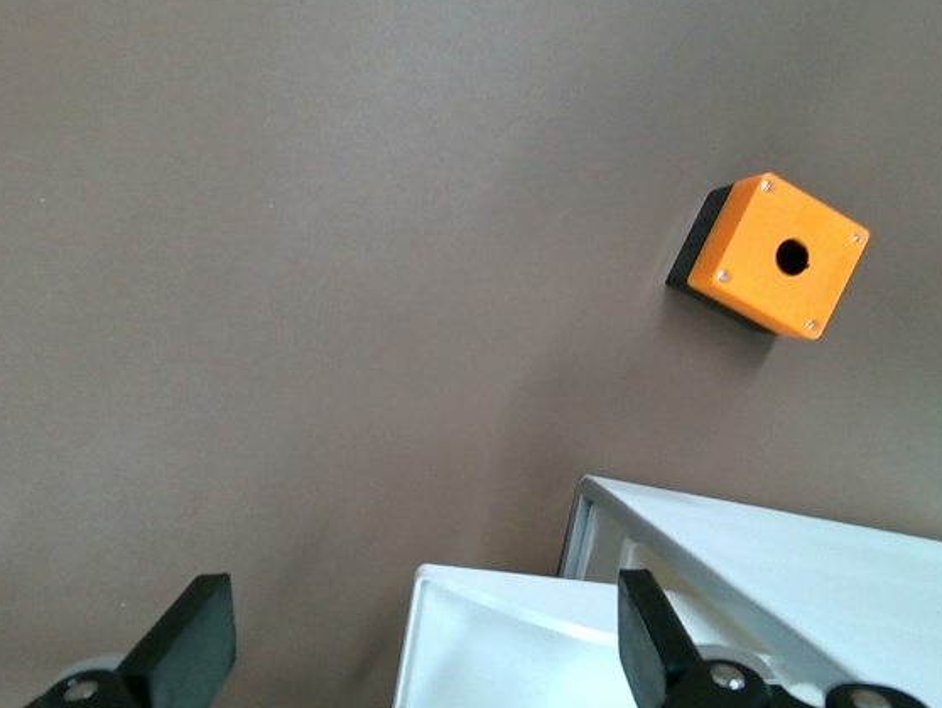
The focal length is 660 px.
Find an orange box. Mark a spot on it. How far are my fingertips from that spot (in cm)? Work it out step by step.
Where the fingertips would meet: pixel (425, 583), depth ≈ 16.4 cm
Orange box: pixel (768, 257), depth ≈ 37.7 cm
Forward = object depth − fingertip depth = 37.7 − 16.4 = 21.3 cm
Right of the fingertips ≈ 18.5 cm
Down from the fingertips ≈ -11.1 cm
Distance = √(forward² + right² + down²) = √(21.3² + 18.5² + (-11.1)²) = 30.3 cm
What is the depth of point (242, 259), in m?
0.396
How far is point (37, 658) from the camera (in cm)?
39.8
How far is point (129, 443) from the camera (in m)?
0.396
